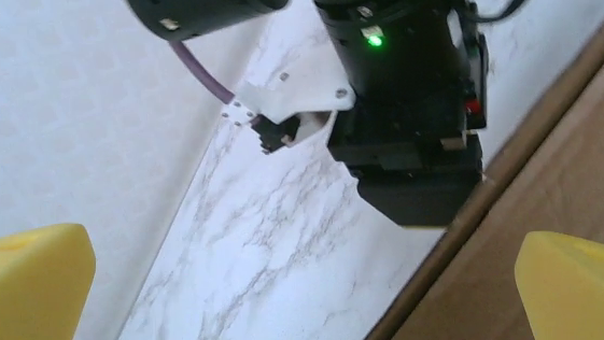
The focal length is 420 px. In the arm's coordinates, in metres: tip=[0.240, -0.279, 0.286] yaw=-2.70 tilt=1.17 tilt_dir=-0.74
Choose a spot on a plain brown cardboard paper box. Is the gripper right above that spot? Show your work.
Plain brown cardboard paper box: pixel (569, 174)
Where the gripper would land: (499, 295)
Gap right in the picture: about 0.036 m
Gap up in the picture: about 0.042 m
Picture right, in the arm's axes = (cos(yaw), sin(yaw)) = (cos(-2.70), sin(-2.70)) = (-0.904, -0.427)
Picture up, in the arm's axes = (-sin(yaw), cos(yaw)) = (0.427, -0.904)
Move = gap right * picture right + gap up * picture up = 0.036 * (-0.904, -0.427) + 0.042 * (0.427, -0.904) = (-0.015, -0.053) m
Target = tip + move = (0.240, -0.279) + (-0.015, -0.053) = (0.225, -0.332) m
Distance to move = sqrt((-0.015)^2 + (-0.053)^2) = 0.055 m
Lined up (within 0.02 m)? 0.055 >= 0.02, so no
